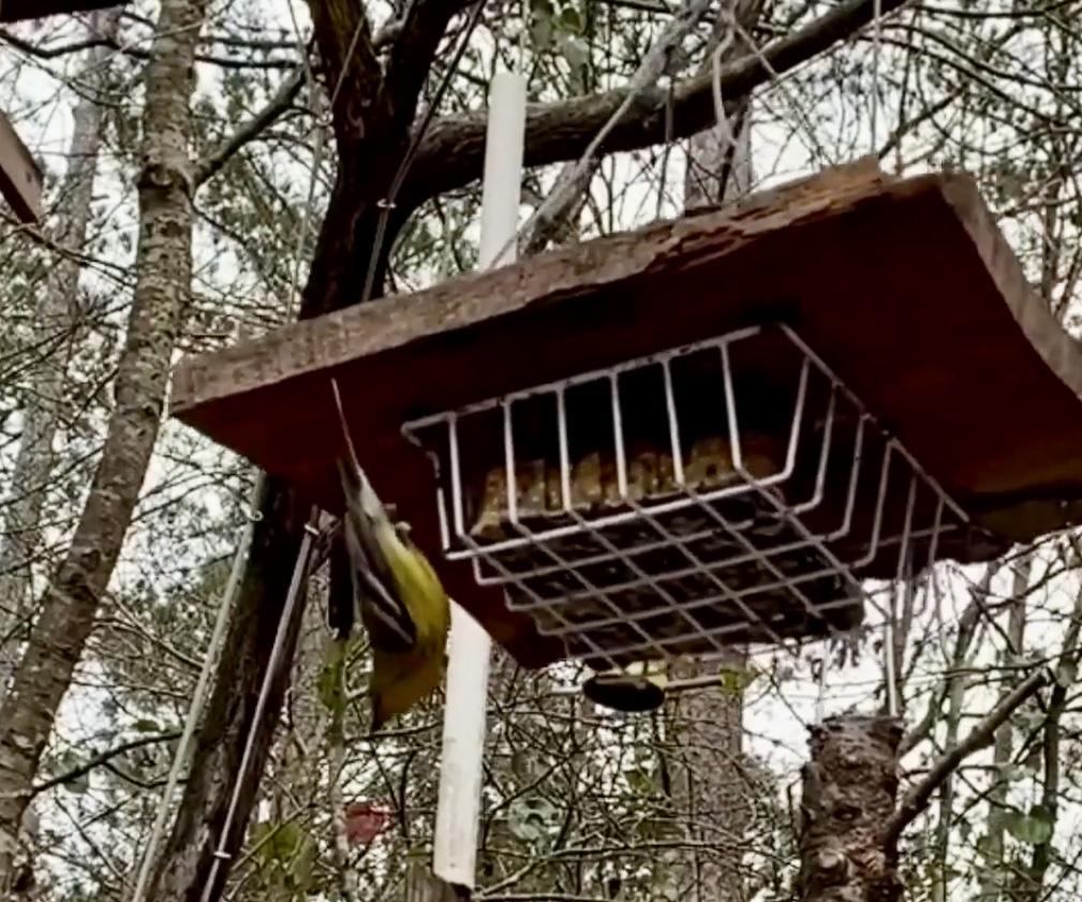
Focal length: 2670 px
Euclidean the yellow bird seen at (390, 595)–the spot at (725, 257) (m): 0.20
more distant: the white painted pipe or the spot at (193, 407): white painted pipe
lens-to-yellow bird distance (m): 0.97
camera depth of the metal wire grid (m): 0.93
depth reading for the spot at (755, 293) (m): 0.88
